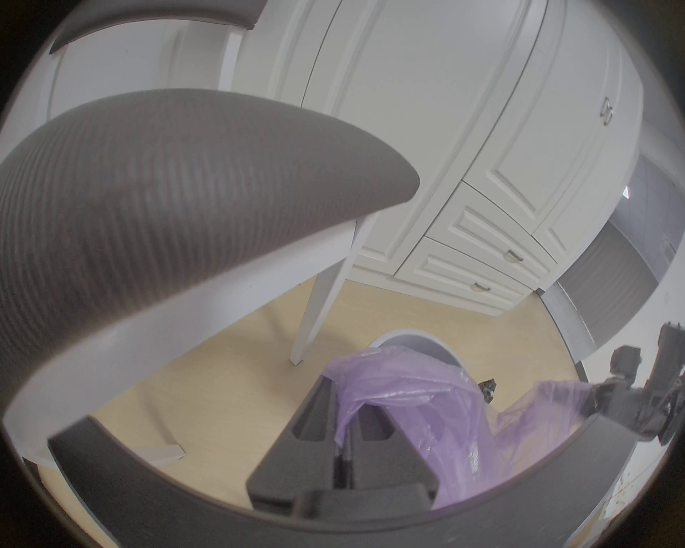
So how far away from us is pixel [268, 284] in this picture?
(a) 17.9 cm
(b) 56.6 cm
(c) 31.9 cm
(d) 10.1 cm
(d)
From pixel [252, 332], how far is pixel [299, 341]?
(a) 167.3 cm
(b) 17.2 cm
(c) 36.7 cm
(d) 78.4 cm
(b)
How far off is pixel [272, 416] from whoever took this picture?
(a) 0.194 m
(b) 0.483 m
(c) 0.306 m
(c)
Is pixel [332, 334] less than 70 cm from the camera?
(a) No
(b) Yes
(b)
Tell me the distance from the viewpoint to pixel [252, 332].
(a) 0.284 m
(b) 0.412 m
(b)
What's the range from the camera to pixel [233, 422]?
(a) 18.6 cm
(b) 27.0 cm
(b)
